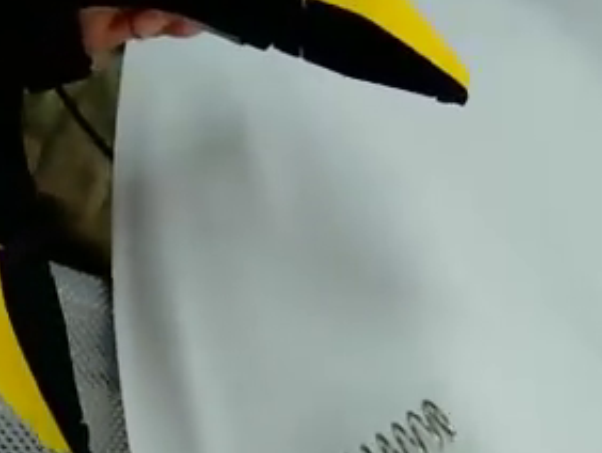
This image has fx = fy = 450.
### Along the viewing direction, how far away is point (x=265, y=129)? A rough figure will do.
9 inches

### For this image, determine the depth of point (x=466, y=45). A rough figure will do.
10 inches

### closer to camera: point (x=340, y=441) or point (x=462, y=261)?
Point (x=340, y=441)

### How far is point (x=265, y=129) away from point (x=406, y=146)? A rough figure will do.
3 inches

